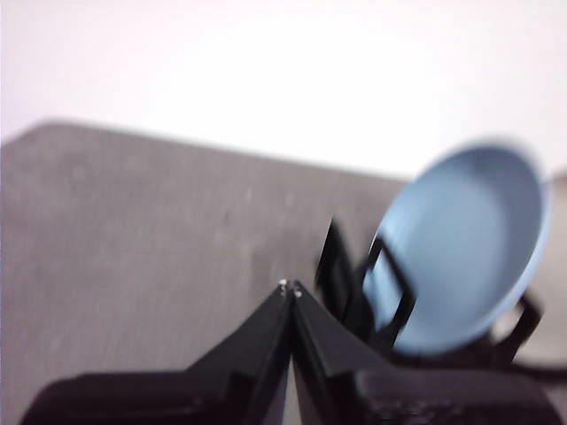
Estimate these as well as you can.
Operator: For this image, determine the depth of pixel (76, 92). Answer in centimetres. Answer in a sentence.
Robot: The depth of pixel (76, 92) is 71.5 centimetres.
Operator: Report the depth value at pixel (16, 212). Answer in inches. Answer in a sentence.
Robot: From the lens, pixel (16, 212) is about 18.0 inches away.
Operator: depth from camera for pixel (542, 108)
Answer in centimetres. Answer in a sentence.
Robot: The range from the camera to pixel (542, 108) is 80.7 centimetres.
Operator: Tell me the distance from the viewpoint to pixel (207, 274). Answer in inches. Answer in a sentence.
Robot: Pixel (207, 274) sits 16.8 inches from the camera.
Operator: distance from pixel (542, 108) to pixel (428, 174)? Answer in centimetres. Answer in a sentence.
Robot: Going straight from pixel (542, 108) to pixel (428, 174) covers 53.7 centimetres.
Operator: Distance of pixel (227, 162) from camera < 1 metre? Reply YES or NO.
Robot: YES
